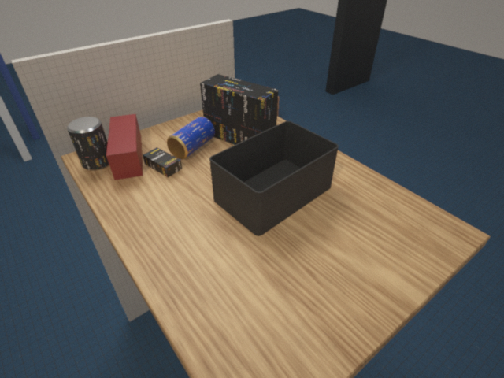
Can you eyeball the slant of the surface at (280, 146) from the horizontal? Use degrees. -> 90
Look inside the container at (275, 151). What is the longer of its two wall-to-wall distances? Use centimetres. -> 22.6
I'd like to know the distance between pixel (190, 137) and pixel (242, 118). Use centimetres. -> 13.7
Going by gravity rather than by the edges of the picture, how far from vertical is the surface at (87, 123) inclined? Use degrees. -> 90
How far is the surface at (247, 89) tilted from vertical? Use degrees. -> 90
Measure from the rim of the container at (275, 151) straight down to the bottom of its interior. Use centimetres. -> 10.7
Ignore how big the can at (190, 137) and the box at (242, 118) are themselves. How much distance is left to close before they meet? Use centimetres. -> 1.1
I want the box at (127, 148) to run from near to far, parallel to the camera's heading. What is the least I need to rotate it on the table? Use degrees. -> 15
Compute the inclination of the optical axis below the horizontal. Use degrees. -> 40
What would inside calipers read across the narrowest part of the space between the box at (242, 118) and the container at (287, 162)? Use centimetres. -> 5.4
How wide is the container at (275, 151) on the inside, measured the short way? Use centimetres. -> 14.4
